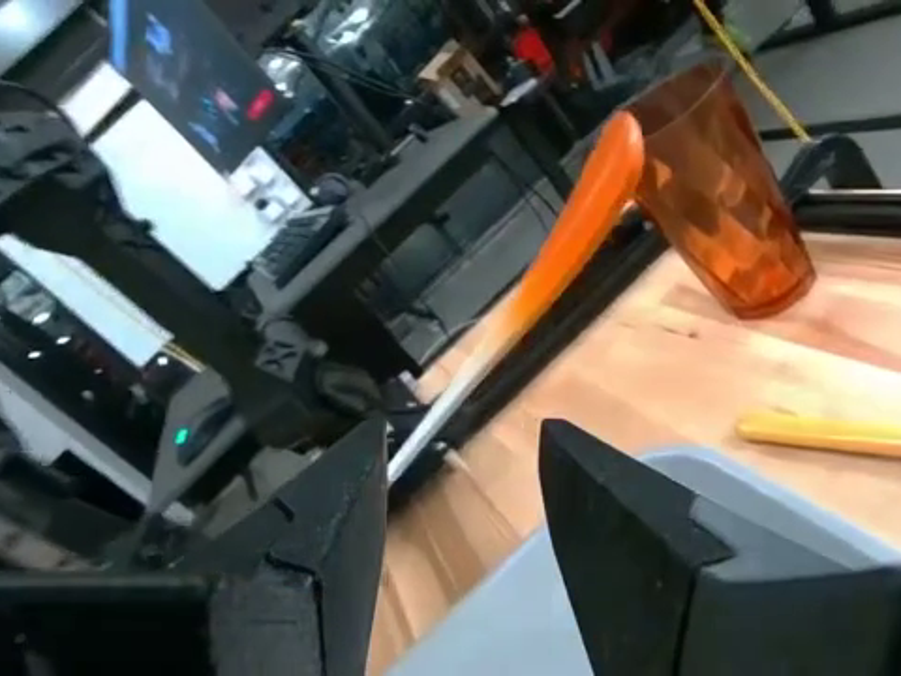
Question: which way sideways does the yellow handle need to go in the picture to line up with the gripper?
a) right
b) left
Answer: b) left

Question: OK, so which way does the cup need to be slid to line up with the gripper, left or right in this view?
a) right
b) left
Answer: b) left

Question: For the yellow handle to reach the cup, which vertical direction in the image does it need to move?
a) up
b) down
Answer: a) up

